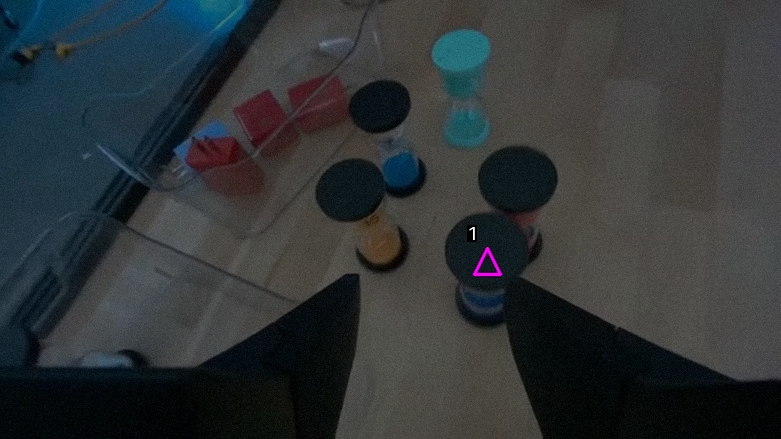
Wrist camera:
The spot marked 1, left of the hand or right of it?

Right.

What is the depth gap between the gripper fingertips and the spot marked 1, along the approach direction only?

10 centimeters.

